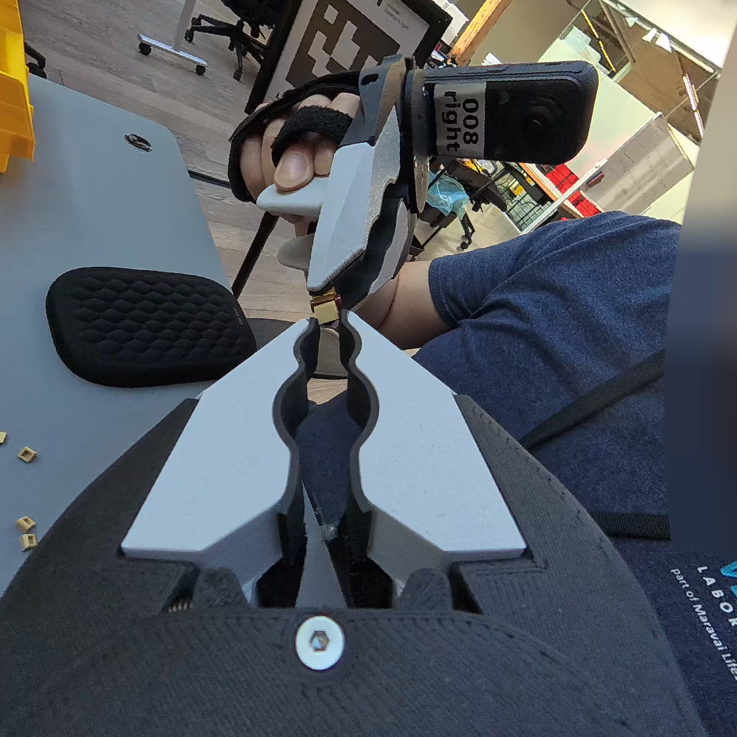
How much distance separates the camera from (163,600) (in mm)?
57

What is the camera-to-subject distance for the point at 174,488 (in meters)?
0.07

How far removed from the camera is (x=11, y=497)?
0.793ft

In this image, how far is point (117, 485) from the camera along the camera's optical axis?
2.83 inches

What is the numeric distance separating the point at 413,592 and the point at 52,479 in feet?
0.98

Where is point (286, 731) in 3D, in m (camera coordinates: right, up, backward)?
(-0.009, -0.038, -0.044)

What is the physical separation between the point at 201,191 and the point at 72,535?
2.05 m

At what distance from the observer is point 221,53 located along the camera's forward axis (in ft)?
9.64

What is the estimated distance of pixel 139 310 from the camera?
35.9 centimetres

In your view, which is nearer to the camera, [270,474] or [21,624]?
[21,624]

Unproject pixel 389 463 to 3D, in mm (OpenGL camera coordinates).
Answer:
(4, -18, -80)

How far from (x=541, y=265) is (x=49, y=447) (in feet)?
1.36

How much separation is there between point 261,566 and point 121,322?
1.114 ft

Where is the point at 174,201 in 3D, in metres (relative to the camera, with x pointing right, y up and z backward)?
(-0.254, 0.218, -0.509)

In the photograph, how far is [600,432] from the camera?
30.7cm

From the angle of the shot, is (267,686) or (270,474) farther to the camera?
(270,474)

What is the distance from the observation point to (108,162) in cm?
47.1

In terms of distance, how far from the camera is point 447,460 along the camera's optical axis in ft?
0.27

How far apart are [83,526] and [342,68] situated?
0.83m

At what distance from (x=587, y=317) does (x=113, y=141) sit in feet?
1.92
